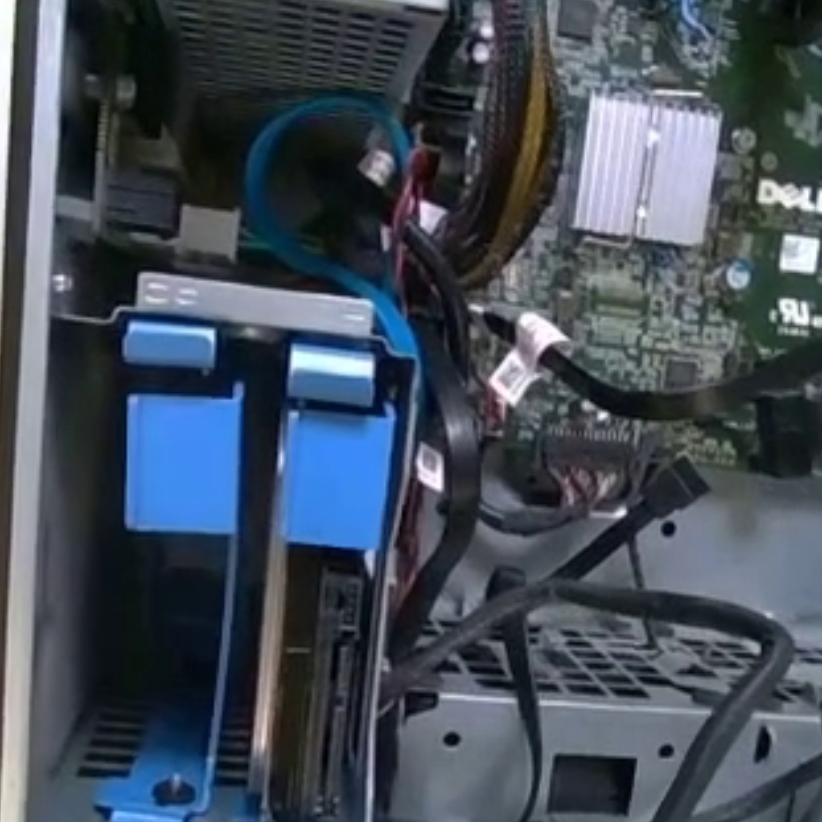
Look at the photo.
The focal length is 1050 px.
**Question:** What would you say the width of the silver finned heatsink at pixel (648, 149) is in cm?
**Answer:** 4.2

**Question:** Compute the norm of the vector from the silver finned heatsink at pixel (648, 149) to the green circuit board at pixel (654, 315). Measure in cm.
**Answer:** 5.2

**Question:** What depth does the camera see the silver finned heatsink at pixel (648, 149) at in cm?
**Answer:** 32.9

